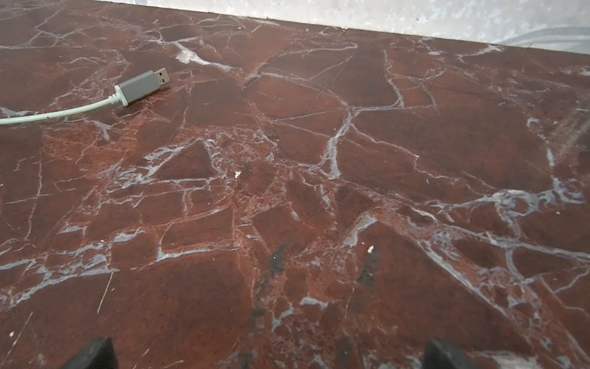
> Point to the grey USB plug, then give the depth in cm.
(143, 86), 26.7 cm
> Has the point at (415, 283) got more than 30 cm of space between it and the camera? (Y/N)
N.
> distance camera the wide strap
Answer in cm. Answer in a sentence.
No wide strap in view, so I can't say.
